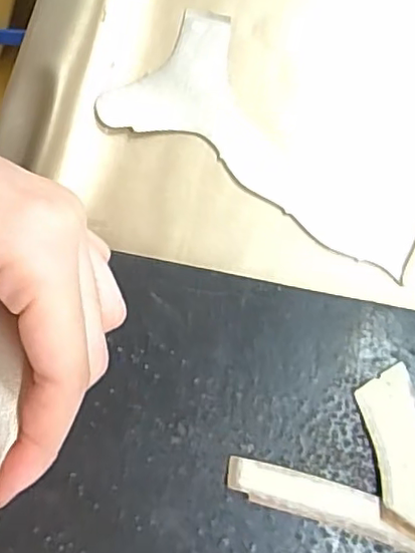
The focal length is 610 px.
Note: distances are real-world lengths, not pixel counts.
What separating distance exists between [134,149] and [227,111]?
5.8cm

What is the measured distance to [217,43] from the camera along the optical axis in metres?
0.345

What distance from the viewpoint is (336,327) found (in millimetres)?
308

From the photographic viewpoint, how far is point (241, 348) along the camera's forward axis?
30.3cm

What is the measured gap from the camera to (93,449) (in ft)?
0.957

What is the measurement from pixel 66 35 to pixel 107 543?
27.0cm

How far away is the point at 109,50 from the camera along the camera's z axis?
0.335m

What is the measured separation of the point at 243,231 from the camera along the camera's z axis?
33.1 centimetres

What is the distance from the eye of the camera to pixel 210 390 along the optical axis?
0.984 ft

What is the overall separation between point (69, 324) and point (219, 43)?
239 mm

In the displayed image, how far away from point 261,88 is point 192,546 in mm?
238

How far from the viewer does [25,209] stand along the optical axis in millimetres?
158

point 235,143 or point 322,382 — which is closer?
point 322,382

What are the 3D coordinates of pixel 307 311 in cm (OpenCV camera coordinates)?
(4.8, 1.5, 30.8)

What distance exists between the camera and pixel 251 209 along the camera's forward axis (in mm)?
335

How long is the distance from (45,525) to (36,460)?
0.130m

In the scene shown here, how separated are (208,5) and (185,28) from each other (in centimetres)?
2.0

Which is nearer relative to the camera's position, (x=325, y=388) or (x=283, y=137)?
(x=325, y=388)

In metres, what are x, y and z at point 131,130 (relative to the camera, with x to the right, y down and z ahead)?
(-0.043, -0.083, 0.333)

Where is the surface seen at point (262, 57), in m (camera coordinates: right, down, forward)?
(0.033, -0.130, 0.347)

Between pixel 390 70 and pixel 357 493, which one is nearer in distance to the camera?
pixel 357 493
